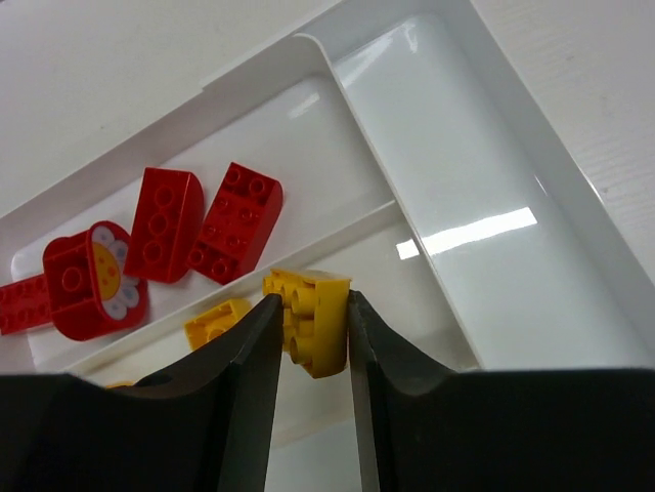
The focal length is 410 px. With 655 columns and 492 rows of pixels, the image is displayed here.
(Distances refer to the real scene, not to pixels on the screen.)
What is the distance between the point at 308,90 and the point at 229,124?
0.174ft

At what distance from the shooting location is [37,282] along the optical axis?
0.245 metres

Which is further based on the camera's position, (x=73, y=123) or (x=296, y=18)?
(x=73, y=123)

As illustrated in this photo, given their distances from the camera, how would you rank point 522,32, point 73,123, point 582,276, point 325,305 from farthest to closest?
point 73,123
point 522,32
point 582,276
point 325,305

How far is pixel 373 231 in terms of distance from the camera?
0.708ft

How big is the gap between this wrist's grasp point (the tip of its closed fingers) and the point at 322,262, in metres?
0.075

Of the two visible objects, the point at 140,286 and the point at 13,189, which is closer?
the point at 140,286

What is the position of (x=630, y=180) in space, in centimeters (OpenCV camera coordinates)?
(14.7, -3.3, 19.4)

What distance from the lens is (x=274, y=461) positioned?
0.217m

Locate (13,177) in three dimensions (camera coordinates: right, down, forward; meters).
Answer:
(-0.232, -0.052, 0.294)

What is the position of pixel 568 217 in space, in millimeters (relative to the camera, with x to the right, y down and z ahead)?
(118, -15, 198)

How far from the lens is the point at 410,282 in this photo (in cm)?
21.0

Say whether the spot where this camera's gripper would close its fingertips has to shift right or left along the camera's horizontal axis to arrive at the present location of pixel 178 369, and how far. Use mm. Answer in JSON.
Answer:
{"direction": "left", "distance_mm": 25}

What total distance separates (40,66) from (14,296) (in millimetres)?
178

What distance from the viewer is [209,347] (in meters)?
0.094

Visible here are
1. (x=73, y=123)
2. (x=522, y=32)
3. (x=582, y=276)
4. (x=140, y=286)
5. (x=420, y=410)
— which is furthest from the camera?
(x=73, y=123)

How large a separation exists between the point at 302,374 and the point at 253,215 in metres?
0.089

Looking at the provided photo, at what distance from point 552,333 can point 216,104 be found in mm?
213

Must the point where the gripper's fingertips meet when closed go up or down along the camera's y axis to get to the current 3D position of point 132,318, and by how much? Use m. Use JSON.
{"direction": "down", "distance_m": 0.020}

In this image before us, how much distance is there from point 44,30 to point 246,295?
0.271m

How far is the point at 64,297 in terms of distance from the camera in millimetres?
217

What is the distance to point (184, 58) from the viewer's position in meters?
0.269

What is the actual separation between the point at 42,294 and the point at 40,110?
0.145 metres

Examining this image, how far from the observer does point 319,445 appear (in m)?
0.212

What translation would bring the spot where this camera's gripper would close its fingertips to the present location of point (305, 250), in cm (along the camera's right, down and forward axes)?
(-0.7, -1.8, 5.2)

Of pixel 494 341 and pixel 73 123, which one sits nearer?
pixel 494 341

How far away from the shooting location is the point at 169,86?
0.884ft
